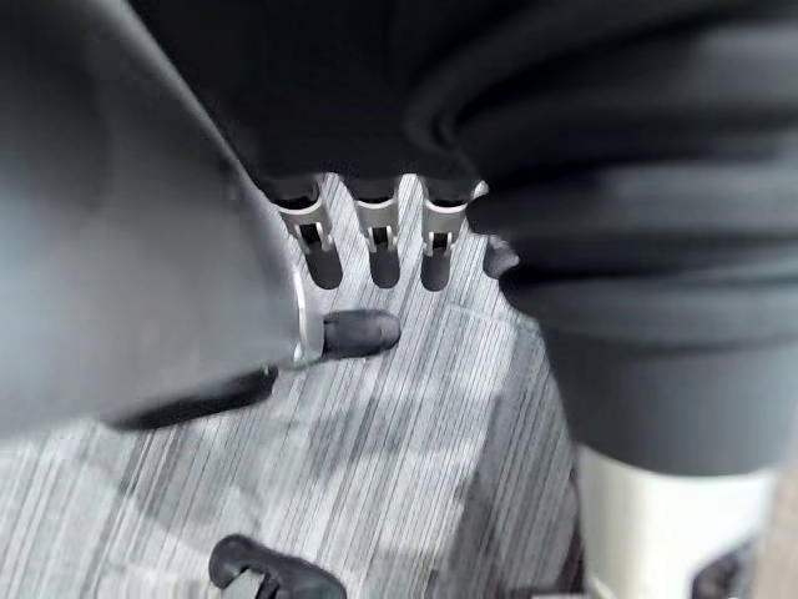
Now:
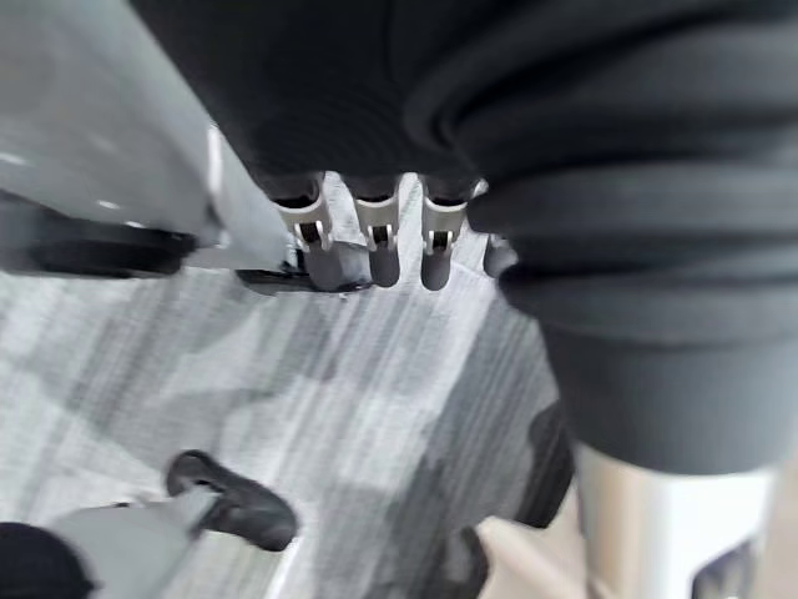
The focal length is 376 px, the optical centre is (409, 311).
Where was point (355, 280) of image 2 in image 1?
[378, 343]
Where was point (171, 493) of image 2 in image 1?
[217, 584]
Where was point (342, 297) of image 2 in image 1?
[365, 361]
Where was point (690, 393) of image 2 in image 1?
on the gripper
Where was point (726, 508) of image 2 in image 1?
on the gripper
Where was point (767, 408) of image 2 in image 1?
on the gripper
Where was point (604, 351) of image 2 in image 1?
on the gripper
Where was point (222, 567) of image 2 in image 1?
out of view
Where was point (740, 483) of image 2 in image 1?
on the gripper
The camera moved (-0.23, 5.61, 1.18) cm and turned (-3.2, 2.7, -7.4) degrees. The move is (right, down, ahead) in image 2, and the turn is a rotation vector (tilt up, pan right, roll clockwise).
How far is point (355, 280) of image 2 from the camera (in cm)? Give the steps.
Match in image 1: (378, 343)
Lens distortion: small
With the camera's turn undone = (378, 343) rotated by (3.2, -2.7, 7.4) degrees = (358, 317)
Disparity in y = 317 - 280 = 37 px
Pixels from centre = 317 - 311 = 6 px
Depth = (focal length × move down - pixels from centre × move ahead) / disparity = (376 × 5.61 - 6 × 1.18) / 37 = (2109.36 - 7.08) / 37 = 2102.28 / 37 = 56.8 cm
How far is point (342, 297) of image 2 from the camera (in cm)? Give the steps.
Match in image 1: (365, 361)
Lens distortion: small
With the camera's turn undone = (365, 361) rotated by (3.2, -2.7, 7.4) degrees = (343, 333)
Disparity in y = 333 - 297 = 36 px
Pixels from centre = 333 - 311 = 22 px
Depth = (focal length × move down - pixels from centre × move ahead) / disparity = (376 × 5.61 - 22 × 1.18) / 36 = (2109.36 - 25.96) / 36 = 2083.4 / 36 = 57.9 cm
